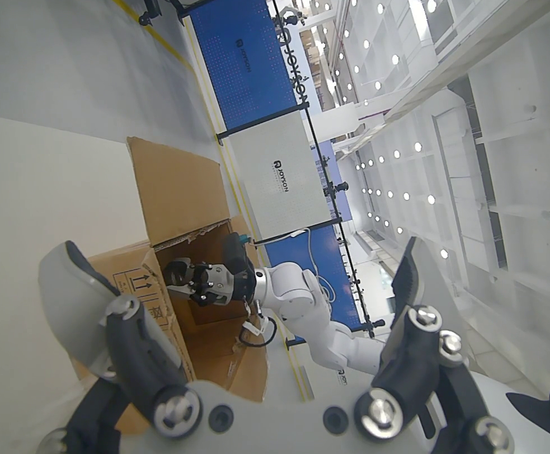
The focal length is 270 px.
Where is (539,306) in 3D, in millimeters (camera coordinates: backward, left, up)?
(-4170, -4466, -1340)

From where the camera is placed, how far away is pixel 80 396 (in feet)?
1.072

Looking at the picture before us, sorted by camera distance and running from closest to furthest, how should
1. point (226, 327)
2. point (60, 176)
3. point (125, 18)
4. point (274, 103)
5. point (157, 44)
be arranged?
point (60, 176) → point (226, 327) → point (125, 18) → point (157, 44) → point (274, 103)

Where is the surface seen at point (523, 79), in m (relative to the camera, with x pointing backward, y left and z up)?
(-3.752, -3.784, 2.243)

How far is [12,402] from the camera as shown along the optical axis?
0.825 ft

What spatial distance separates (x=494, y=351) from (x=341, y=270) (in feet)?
13.392

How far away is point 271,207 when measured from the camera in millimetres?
3301

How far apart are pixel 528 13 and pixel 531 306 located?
15.002 ft

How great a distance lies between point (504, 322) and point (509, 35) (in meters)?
4.804

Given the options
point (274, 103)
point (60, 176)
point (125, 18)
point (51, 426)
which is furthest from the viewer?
point (274, 103)

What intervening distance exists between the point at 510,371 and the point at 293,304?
6156mm

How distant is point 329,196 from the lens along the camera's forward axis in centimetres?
327.2

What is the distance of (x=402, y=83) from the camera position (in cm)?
559.2

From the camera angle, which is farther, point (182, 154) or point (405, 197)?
point (405, 197)

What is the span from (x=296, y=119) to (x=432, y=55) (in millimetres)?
3562

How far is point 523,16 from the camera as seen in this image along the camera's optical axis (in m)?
3.338

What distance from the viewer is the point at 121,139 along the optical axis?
1.515 m

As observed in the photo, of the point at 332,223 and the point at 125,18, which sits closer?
the point at 125,18

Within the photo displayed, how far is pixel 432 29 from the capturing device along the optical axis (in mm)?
4571

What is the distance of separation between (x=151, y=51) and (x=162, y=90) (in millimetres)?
346

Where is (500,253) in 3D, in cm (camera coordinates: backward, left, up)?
(-487.6, -431.8, -51.1)

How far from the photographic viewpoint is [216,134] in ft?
10.575
